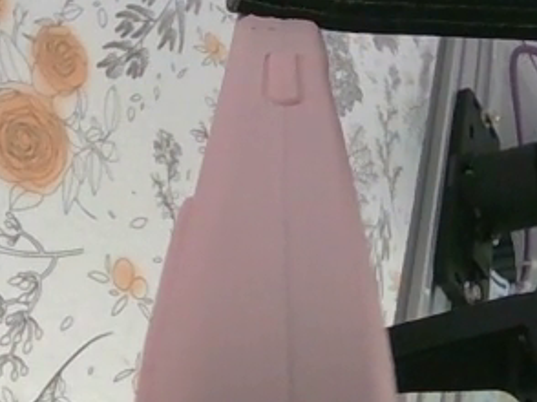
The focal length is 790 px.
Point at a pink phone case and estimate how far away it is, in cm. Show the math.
Position in the image: (269, 351)
Endpoints: (152, 321), (382, 321)
Size in pixels = 382 − 152 = 230 px
Physical size ≈ 2.0 cm
Distance = focal length × physical size / size in pixels = 790 × 2.0 / 230 = 6.9 cm
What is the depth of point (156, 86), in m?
0.355
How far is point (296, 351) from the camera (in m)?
0.065
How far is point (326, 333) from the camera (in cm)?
6.6
